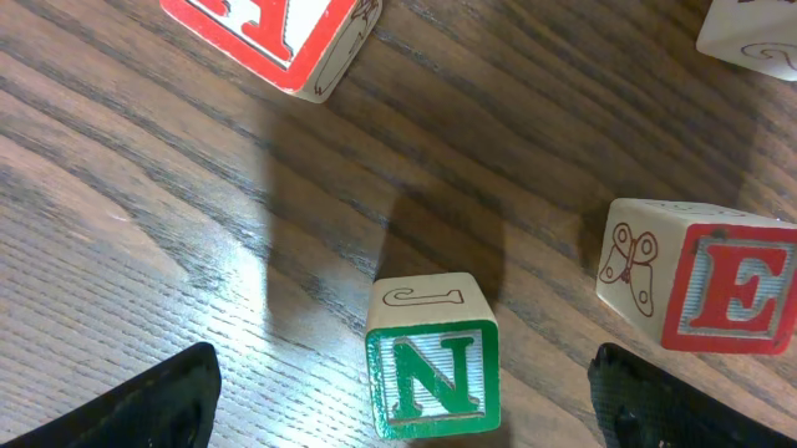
so is the cube at column 749, row 32 left of the tool tip or what
Write 1 for yes and 0 for no.
Answer:
0
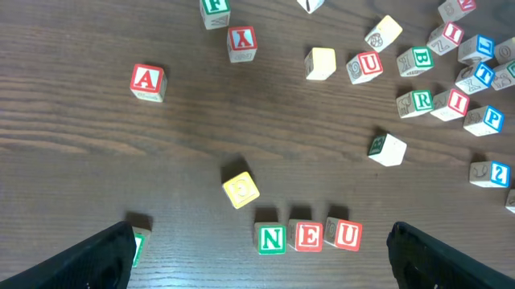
so is the block at column 389, row 148 left of the tool tip or what
Write 1 for yes and 0 for no.
Answer:
0
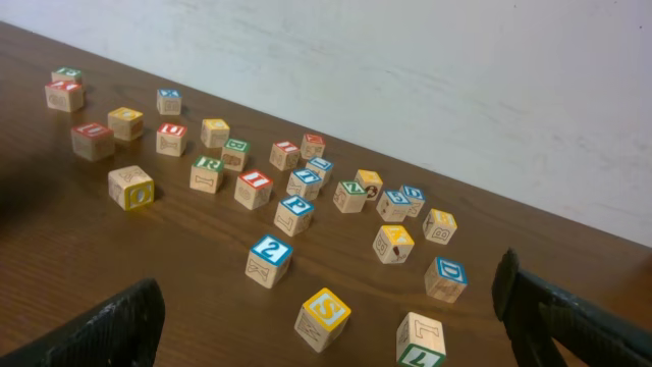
so is the butterfly block at column 255, row 182 left of the tool tip or what
Write 1 for yes and 0 for no.
Answer:
1
